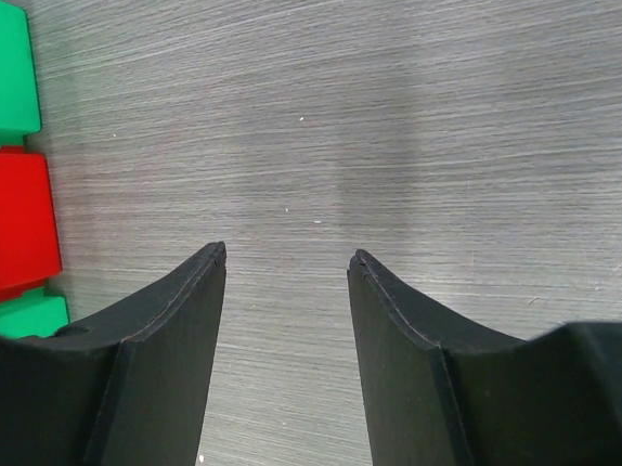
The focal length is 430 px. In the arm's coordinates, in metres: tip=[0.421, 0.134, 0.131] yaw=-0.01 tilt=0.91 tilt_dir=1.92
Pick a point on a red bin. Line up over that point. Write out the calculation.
Red bin: pixel (1, 237)
Spot straight below the gripper: (366, 228)
Error right in the picture: about -0.261 m
Error up in the picture: about -0.015 m
Picture right, in the arm's axes = (cos(yaw), sin(yaw)) = (cos(-0.01), sin(-0.01)) = (1.000, -0.010)
Picture up, in the arm's axes = (-sin(yaw), cos(yaw)) = (0.010, 1.000)
Move = error right * picture right + error up * picture up = -0.261 * (1.000, -0.010) + (-0.015) * (0.010, 1.000) = (-0.261, -0.012) m
Goal = tip + move = (0.421, 0.134) + (-0.261, -0.012) = (0.160, 0.122) m
Length of the move = sqrt((-0.261)^2 + (-0.012)^2) = 0.261 m
Already lined up (within 0.02 m)? 0.261 >= 0.02, so no
